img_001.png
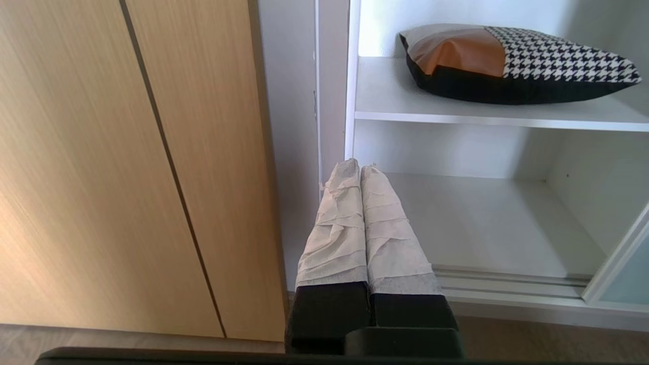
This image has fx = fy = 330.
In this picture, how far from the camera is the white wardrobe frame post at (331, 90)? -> 556 millimetres
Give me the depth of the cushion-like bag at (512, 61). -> 662 millimetres
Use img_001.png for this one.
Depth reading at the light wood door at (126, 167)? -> 475 millimetres
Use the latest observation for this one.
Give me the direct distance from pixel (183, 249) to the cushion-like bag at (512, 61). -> 717 millimetres
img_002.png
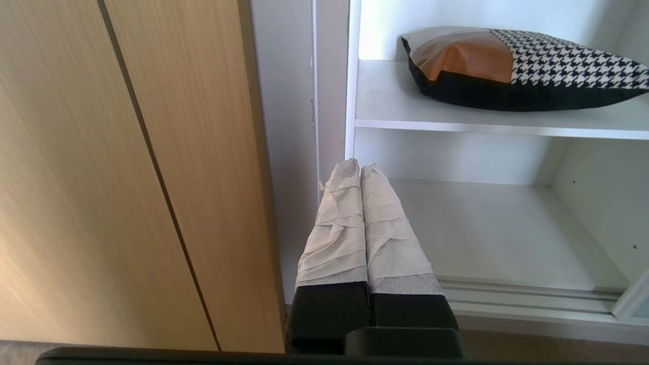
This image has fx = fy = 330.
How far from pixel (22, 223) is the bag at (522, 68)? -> 867 millimetres
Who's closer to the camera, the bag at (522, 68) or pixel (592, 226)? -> The bag at (522, 68)
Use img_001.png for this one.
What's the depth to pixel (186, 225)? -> 536 millimetres
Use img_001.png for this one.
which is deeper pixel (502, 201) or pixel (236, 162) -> Pixel (502, 201)
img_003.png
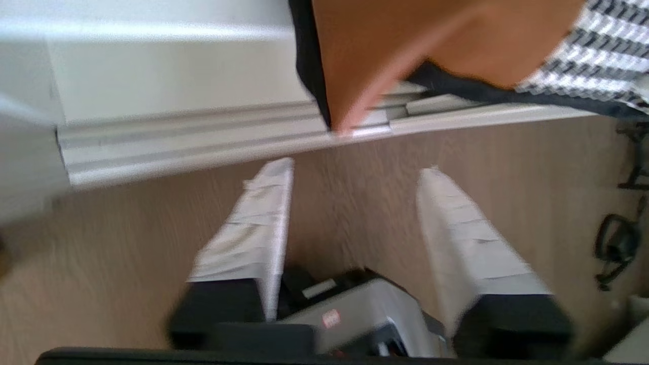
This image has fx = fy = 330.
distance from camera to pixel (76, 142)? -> 533 millimetres
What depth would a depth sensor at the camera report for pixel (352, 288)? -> 613 millimetres
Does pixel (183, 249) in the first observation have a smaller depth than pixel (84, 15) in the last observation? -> No
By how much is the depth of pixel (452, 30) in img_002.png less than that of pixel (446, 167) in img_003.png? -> 251 millimetres
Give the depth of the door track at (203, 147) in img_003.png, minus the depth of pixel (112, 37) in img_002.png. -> 293 millimetres
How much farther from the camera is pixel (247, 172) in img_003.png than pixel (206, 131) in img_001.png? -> 315 millimetres
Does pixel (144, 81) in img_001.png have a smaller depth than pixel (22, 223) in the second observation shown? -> Yes
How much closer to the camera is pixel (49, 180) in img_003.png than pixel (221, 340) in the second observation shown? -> 141 millimetres
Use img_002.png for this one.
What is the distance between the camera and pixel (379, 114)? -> 678 millimetres
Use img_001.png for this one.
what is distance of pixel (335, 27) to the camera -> 504 millimetres
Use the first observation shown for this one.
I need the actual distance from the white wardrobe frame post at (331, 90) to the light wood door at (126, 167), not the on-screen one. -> 334 millimetres
